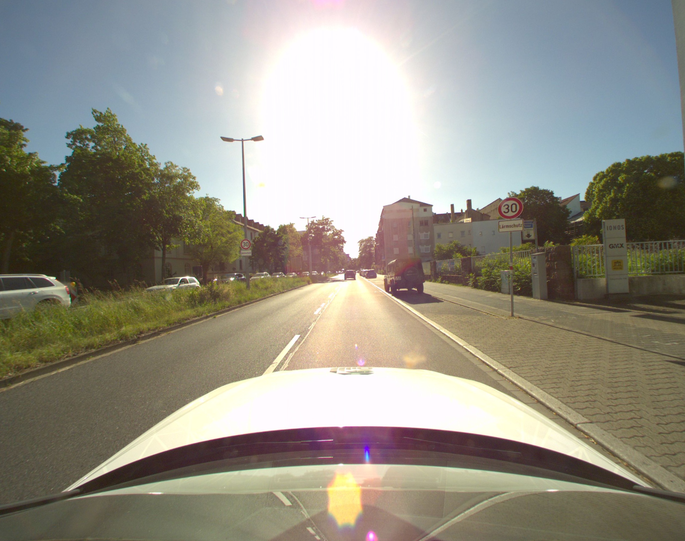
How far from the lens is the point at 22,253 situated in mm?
21826

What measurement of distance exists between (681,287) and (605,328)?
6.81 metres

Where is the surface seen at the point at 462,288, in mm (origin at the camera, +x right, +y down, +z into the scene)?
(7021, 1045, 15142)

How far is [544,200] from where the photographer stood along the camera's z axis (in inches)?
2560

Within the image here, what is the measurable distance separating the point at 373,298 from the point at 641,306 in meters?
9.31

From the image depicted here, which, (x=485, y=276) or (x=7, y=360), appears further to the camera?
(x=485, y=276)

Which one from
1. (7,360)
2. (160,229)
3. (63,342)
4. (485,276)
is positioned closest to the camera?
(7,360)

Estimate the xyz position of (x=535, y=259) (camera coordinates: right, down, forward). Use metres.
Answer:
(7.20, -0.40, 9.58)

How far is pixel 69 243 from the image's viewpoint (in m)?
30.0

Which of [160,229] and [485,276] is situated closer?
[485,276]

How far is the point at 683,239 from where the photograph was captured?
8.61m

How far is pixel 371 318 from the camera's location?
8114 millimetres

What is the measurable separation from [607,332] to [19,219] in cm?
2909

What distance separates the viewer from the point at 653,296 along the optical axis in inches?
320

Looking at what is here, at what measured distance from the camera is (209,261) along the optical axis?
1727 inches

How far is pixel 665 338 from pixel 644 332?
367 millimetres

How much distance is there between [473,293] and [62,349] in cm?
1339

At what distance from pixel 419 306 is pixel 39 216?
24764mm

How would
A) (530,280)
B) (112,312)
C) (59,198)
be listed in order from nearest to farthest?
(112,312)
(530,280)
(59,198)

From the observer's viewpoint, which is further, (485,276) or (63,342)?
(485,276)

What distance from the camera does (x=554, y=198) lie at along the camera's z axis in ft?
213

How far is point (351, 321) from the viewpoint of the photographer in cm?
765

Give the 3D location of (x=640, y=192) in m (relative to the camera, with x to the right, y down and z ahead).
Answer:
(48.11, -12.48, 40.92)
